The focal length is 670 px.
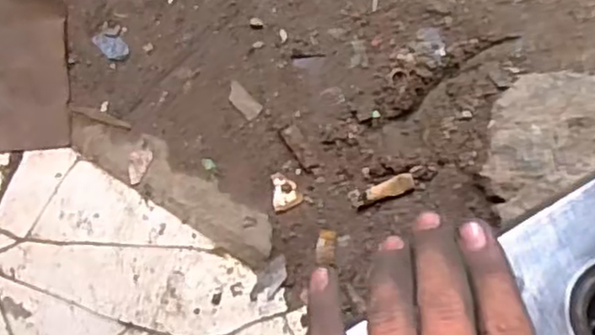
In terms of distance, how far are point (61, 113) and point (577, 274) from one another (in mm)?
278

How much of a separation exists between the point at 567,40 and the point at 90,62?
28.7 cm

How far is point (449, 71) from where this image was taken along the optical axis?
42.7 centimetres

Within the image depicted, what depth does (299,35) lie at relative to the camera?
16.42 inches

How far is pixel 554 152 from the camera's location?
0.41 m

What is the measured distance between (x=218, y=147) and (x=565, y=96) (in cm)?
20.2

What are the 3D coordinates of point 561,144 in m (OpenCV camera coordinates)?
(0.147, -0.015, 0.409)

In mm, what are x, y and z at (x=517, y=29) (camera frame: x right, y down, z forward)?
(130, -85, 425)

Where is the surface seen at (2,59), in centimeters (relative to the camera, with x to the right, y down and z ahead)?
(-17.8, -6.5, 38.3)

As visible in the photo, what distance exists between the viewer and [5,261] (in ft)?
1.24

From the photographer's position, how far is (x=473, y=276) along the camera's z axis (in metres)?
0.29

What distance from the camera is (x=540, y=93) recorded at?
413 mm

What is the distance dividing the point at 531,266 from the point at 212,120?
0.19m

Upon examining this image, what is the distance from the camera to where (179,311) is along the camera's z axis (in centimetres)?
39.2

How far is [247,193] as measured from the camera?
40.3cm

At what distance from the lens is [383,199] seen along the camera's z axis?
1.372 ft

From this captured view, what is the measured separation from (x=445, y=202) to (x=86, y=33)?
9.41 inches
